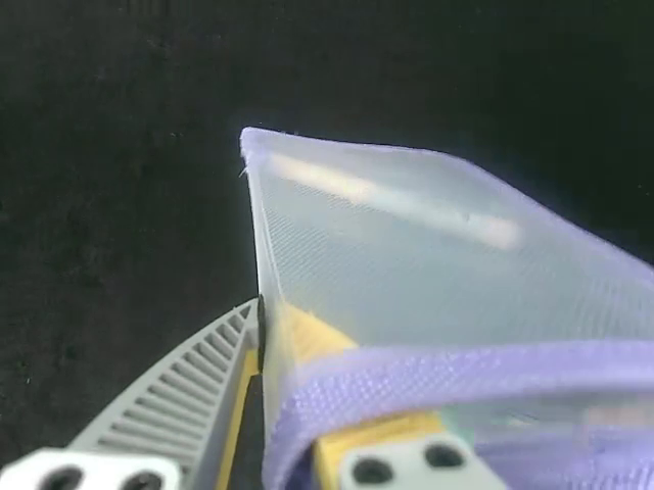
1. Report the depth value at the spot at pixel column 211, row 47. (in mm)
Roughly 274mm from the viewpoint.
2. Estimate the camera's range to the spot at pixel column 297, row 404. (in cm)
Looks like 8.3cm.
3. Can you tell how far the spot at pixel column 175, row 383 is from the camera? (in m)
About 0.094m from the camera.
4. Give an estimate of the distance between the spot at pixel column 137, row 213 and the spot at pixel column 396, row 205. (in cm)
Estimated: 15.2cm.
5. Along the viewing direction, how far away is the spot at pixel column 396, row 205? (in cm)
23.4cm or so.
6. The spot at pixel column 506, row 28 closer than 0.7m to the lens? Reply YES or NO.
YES
